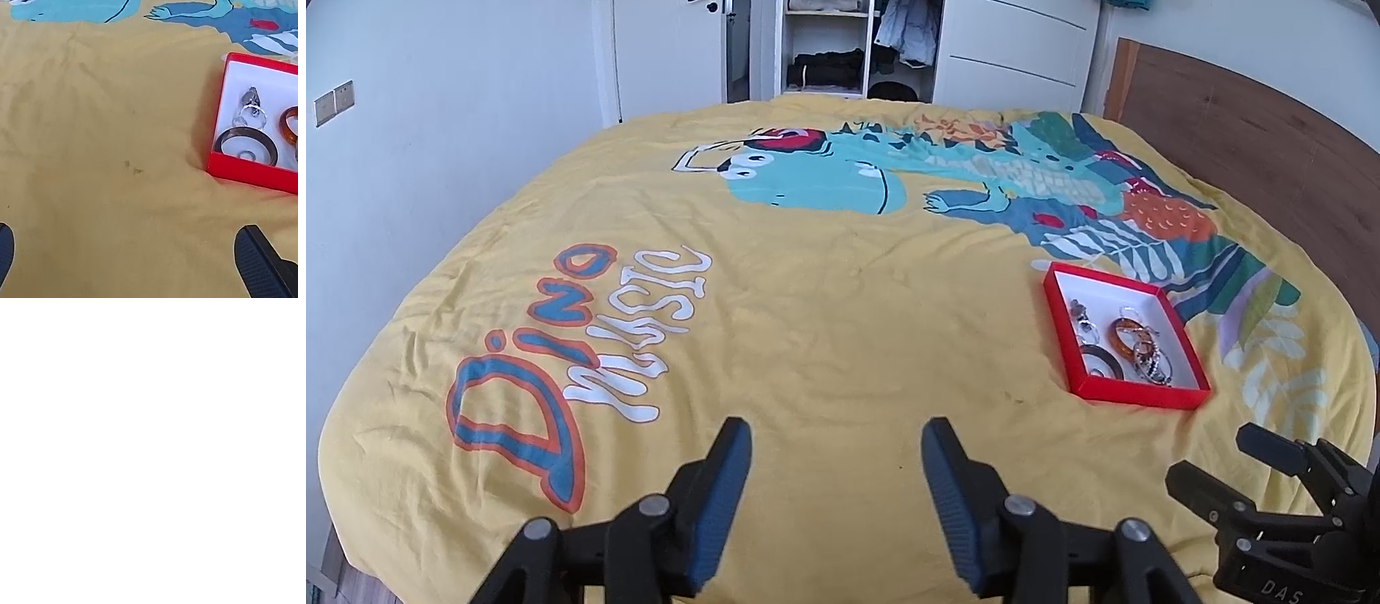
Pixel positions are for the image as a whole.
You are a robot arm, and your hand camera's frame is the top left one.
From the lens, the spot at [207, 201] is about 31.2 cm away.
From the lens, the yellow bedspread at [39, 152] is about 35.8 cm away.
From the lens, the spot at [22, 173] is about 33.3 cm away.
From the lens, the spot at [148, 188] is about 32.3 cm away.
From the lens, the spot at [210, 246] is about 27.7 cm away.
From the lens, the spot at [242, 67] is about 45.2 cm away.
